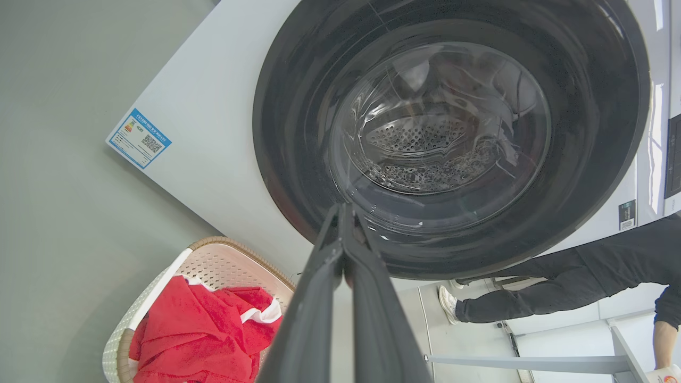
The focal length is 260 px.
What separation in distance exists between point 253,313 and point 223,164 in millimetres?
267

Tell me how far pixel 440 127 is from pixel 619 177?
229mm

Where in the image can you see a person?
(559,287)

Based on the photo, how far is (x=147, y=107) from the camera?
1.259 feet

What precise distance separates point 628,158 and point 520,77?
164 mm

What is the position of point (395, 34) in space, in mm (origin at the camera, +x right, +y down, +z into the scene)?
(57, -177, 270)

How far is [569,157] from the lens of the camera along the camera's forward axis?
1.063ft

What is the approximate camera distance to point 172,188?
0.49 meters

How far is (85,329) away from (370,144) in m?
0.48

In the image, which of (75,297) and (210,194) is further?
(210,194)

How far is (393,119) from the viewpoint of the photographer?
390mm

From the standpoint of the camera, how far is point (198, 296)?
16.44 inches

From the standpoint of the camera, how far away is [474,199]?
1.438 ft

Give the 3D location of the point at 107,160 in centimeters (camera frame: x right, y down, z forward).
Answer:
(-39.6, -7.4, 43.2)

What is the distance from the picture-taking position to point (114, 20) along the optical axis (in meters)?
0.52

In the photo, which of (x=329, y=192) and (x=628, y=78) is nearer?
(x=628, y=78)

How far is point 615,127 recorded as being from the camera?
0.28m
